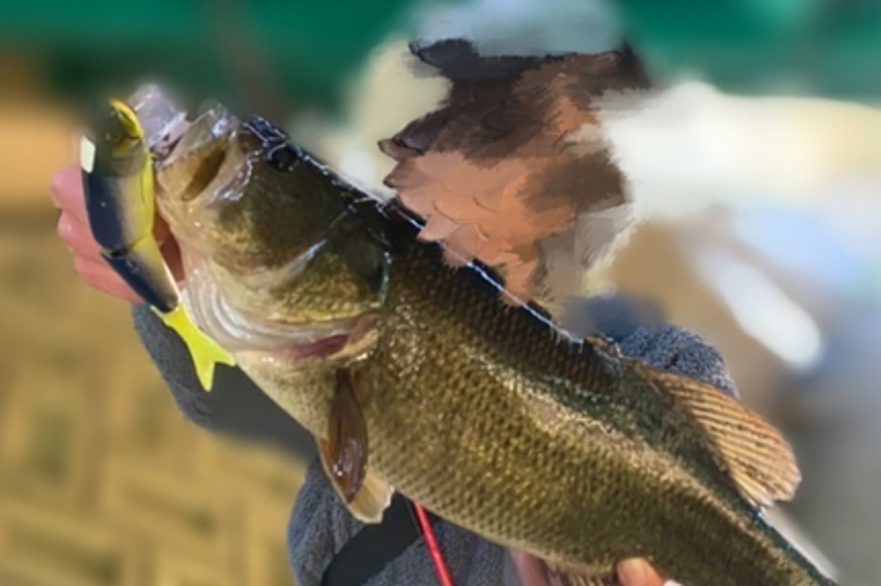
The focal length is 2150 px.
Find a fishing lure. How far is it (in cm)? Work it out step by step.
Pixel: (135, 225)
Edges: (93, 113), (205, 388)
Size in the image = sqrt((205 - 93)^2 + (388 - 113)^2) = 297 px
True size ≈ 17.5 cm
Depth = focal length * true size / size in the image = 2150 * 17.5 / 297 = 126.7 cm
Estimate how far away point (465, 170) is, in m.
1.381
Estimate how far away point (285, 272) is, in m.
1.284
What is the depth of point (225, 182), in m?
1.270
